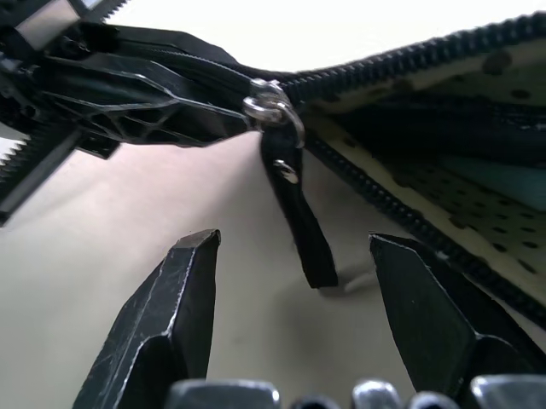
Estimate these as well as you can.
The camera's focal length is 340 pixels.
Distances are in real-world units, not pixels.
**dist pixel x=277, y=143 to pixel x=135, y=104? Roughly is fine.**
4 centimeters.

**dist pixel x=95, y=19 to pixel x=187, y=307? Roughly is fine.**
10 centimeters.

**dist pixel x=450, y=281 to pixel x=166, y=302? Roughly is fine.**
6 centimeters.

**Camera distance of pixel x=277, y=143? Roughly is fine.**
9 centimeters.

